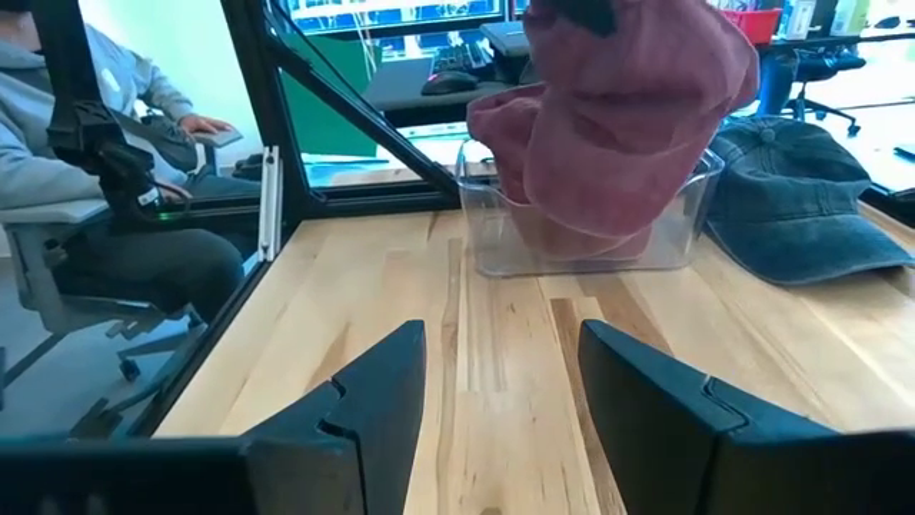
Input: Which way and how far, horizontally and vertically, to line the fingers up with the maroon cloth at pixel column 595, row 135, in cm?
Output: right by 9.3 centimeters / up by 1.8 centimeters
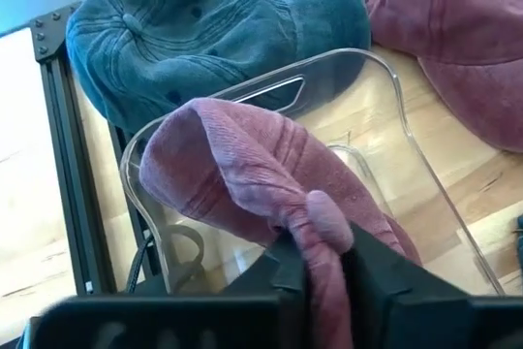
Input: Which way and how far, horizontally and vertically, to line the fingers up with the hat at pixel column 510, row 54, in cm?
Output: right by 15.6 centimeters / up by 6.3 centimeters
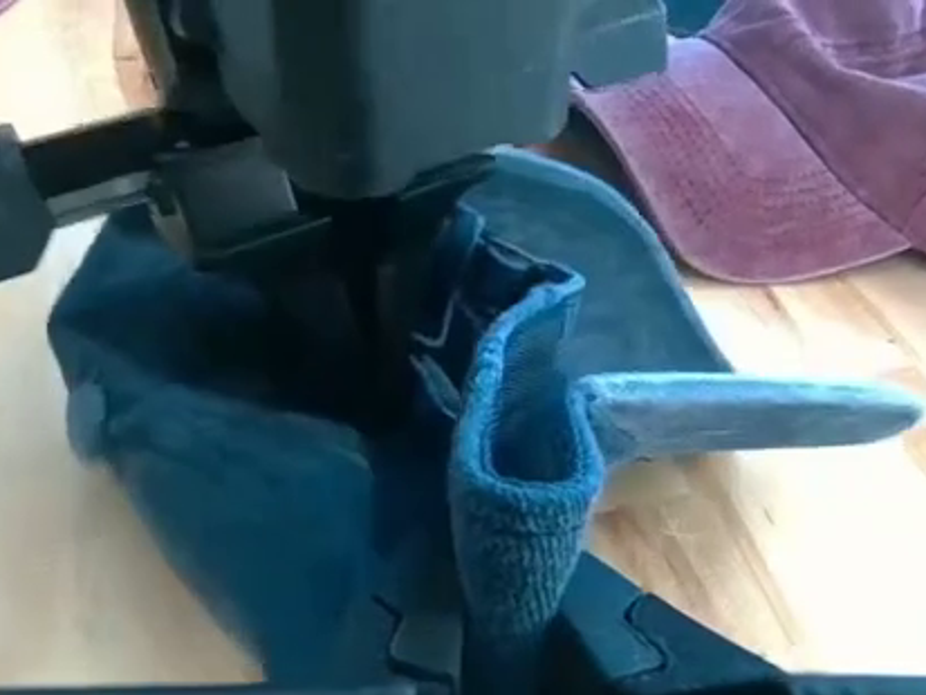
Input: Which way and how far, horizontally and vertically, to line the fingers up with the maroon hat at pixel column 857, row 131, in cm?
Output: right by 16.1 centimeters / up by 5.7 centimeters
